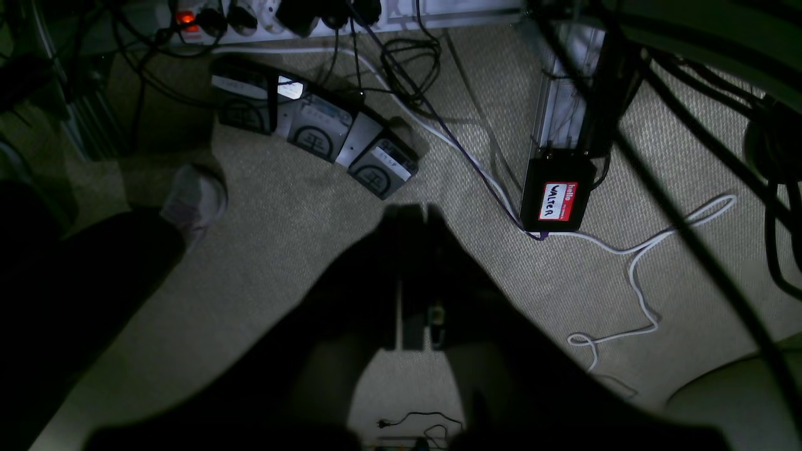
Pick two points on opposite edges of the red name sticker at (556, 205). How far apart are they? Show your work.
Physical size ≈ 6.4 cm
Opposite edges: (554, 220), (562, 182)
Size in pixels = √((562 - 554)² + (220 - 182)²) = 39 px
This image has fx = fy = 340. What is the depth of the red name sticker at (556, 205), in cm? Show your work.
Depth = focal length · physical size / size in pixels = 340 · 6.4 / 39 = 55.8 cm
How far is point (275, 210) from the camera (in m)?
0.652
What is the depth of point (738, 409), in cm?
69.9
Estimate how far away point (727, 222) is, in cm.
57.7
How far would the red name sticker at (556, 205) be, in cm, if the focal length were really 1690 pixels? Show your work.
Depth = focal length · physical size / size in pixels = 1690 · 6.4 / 39 = 277.3 cm
